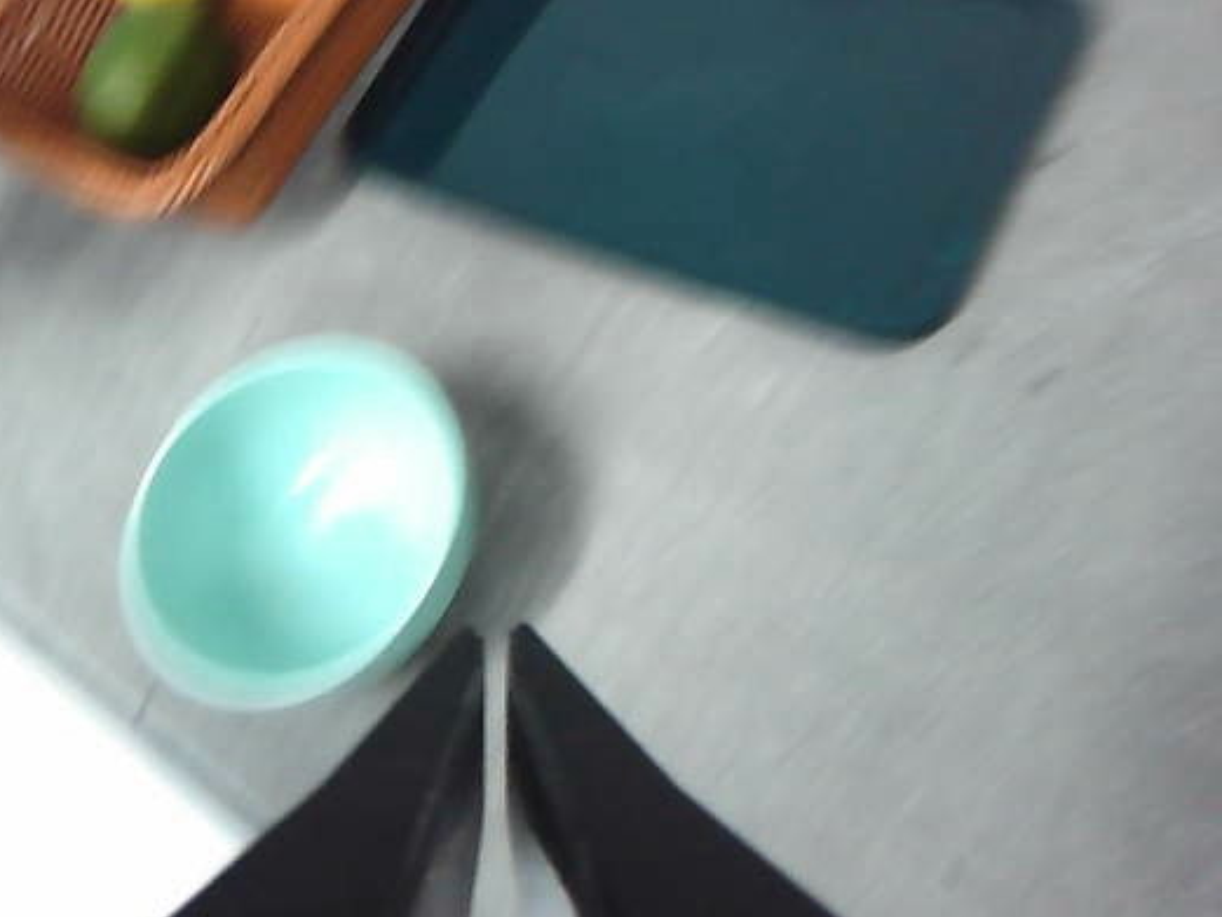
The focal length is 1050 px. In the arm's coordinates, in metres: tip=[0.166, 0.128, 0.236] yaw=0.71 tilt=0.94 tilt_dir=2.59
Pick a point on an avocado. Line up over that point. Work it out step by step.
Avocado: at (153, 76)
Where the gripper would land: (785, 863)
Error right in the image ≈ -0.227 m
Error up in the image ≈ 0.326 m
Image right, in the arm's axes = (cos(yaw), sin(yaw)) = (cos(0.71), sin(0.71)) = (0.758, 0.652)
Image up, in the arm's axes = (-sin(yaw), cos(yaw)) = (-0.652, 0.758)
Move = error right × image right + error up × image up = -0.227 × (0.758, 0.652) + 0.326 × (-0.652, 0.758) = (-0.385, 0.099) m
New position = tip + move = (0.166, 0.128) + (-0.385, 0.099) = (-0.219, 0.227) m
Distance to move = √((-0.385)² + 0.099²) = 0.398 m
Lined up before moving (within 0.02 m)? 0.398 ≥ 0.02, so no
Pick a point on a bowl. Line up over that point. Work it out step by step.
Bowl: at (296, 519)
Where the gripper would land: (785, 863)
Error right in the image ≈ -0.164 m
Error up in the image ≈ 0.122 m
Image right, in the arm's axes = (cos(yaw), sin(yaw)) = (cos(0.71), sin(0.71)) = (0.758, 0.652)
Image up, in the arm's axes = (-sin(yaw), cos(yaw)) = (-0.652, 0.758)
Move = error right × image right + error up × image up = -0.164 × (0.758, 0.652) + 0.122 × (-0.652, 0.758) = (-0.204, -0.014) m
New position = tip + move = (0.166, 0.128) + (-0.204, -0.014) = (-0.038, 0.114) m
Distance to move = √((-0.204)² + (-0.014)²) = 0.204 m
Lined up before moving (within 0.02 m)? 0.204 ≥ 0.02, so no
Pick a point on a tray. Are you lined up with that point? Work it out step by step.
Tray: at (730, 106)
Where the gripper would land: (785, 863)
Error right in the image ≈ 0.015 m, after correcting for the viewing angle (in raw pixels, the point is left of the landing spot)
Error up in the image ≈ 0.268 m
Image right, in the arm's axes = (cos(yaw), sin(yaw)) = (cos(0.71), sin(0.71)) = (0.758, 0.652)
Image up, in the arm's axes = (-sin(yaw), cos(yaw)) = (-0.652, 0.758)
Move = error right × image right + error up × image up = 0.015 × (0.758, 0.652) + 0.268 × (-0.652, 0.758) = (-0.163, 0.213) m
New position = tip + move = (0.166, 0.128) + (-0.163, 0.213) = (0.003, 0.341) m
Distance to move = √((-0.163)² + 0.213²) = 0.268 m
Lined up (within 0.02 m)? 0.268 ≥ 0.02, so no
